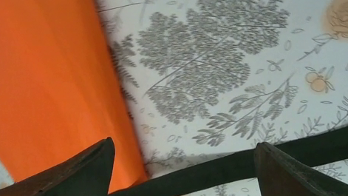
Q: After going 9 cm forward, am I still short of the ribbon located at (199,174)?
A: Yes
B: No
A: B: No
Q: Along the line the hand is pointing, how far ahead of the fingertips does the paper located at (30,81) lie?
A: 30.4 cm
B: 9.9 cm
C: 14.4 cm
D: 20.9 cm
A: C: 14.4 cm
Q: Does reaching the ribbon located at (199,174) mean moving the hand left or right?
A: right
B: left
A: A: right
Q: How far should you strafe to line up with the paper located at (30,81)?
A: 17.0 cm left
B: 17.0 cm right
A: A: 17.0 cm left
